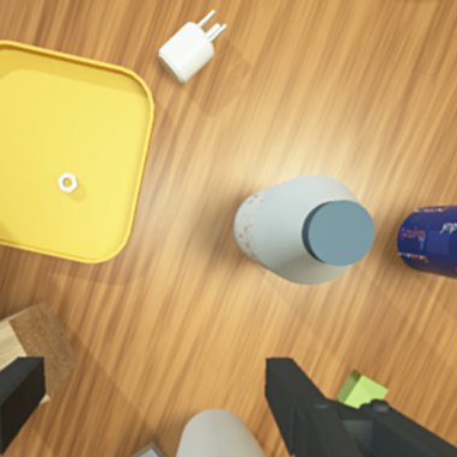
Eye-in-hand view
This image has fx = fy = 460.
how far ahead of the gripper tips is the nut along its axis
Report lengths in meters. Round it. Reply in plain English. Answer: 0.22 m along the approach axis.
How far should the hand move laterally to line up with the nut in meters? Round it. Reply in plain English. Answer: My estimate is 0.09 m to the left.
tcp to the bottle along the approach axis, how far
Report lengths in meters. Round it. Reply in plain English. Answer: About 0.06 m, forward only.
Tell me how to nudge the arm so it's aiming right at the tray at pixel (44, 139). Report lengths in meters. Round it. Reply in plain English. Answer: Correction is 0.10 m to the left and 0.11 m up.
